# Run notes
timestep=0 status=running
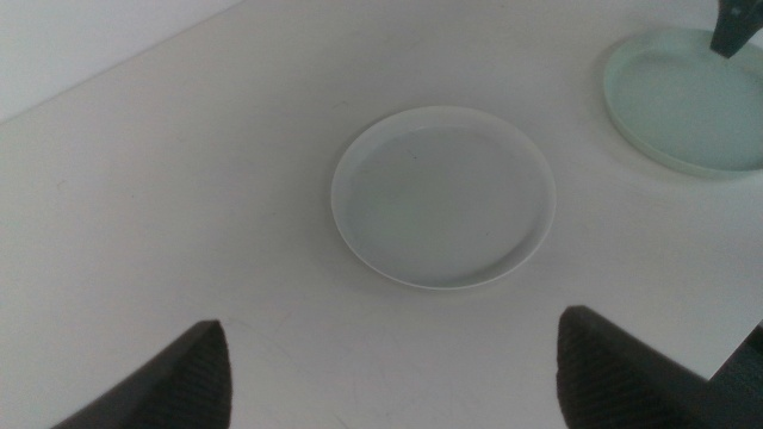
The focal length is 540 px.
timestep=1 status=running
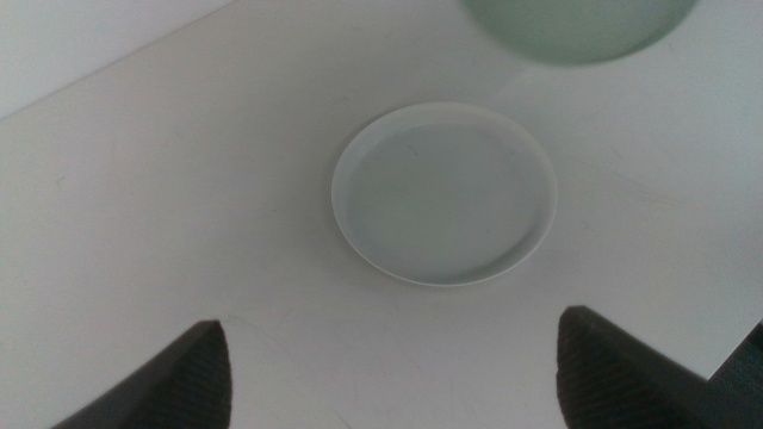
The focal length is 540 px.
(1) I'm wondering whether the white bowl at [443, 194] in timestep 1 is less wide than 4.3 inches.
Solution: No
